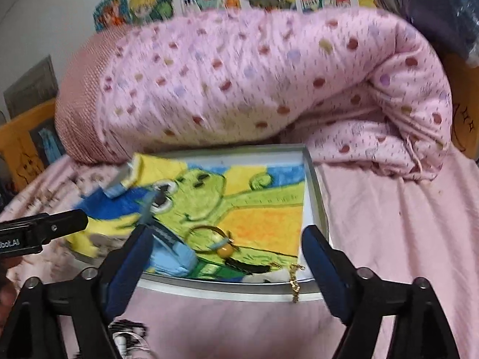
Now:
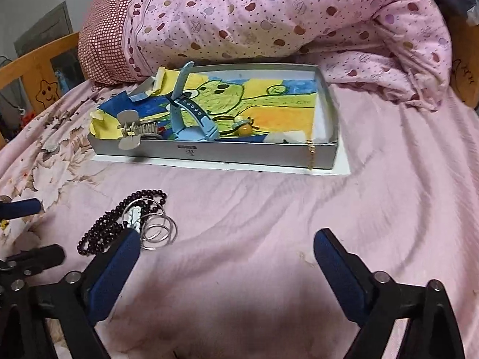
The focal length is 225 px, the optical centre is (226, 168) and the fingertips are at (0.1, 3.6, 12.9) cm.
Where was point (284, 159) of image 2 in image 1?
[267, 293]
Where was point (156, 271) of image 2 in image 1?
out of view
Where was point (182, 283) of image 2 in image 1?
out of view
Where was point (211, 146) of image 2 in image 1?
[187, 282]
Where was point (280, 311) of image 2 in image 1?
out of view
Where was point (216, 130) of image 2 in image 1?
[192, 257]
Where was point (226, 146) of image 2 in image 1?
[204, 284]
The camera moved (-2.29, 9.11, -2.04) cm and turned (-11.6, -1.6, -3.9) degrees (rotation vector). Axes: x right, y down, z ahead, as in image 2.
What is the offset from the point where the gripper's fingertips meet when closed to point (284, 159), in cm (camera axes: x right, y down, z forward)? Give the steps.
In image 1: (267, 293)
Lens distortion: too large to triangulate
Depth by eye ≈ 22.9 cm
Right of the camera ≈ 6.1 cm
Down from the camera ≈ -0.9 cm
From the fingertips = (right, down, depth) - fingertips = (6.1, -0.9, 22.9) - (0.1, 3.6, 12.9) = (6.0, -4.5, 10.0) cm
Between the fingers? no
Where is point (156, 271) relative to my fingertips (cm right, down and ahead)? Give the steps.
In image 1: out of view, so can't triangulate
Depth by eye ≈ 16.5 cm
Right of the camera ≈ -5.8 cm
Down from the camera ≈ 8.5 cm
From the fingertips = (right, down, depth) - fingertips = (-5.8, 8.5, 16.5) - (0.1, 3.6, 12.9) = (-5.9, 4.9, 3.6) cm
Between the fingers? no
